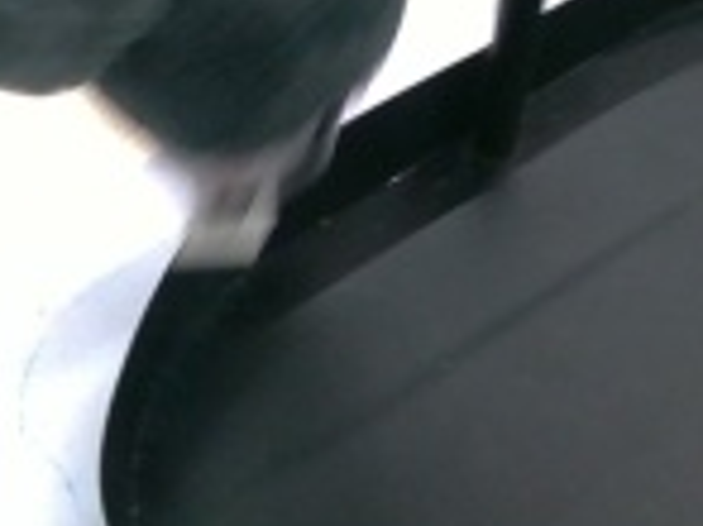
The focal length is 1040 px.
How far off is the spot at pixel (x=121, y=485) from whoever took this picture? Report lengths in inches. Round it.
around 9 inches
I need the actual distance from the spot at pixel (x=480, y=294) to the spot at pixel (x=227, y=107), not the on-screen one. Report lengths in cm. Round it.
around 10 centimeters
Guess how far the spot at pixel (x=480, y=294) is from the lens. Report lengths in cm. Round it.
around 27 centimeters
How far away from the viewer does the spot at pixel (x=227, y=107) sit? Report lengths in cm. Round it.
around 19 centimeters
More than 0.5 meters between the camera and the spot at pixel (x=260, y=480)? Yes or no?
no
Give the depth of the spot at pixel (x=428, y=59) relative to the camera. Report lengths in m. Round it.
around 0.35 meters
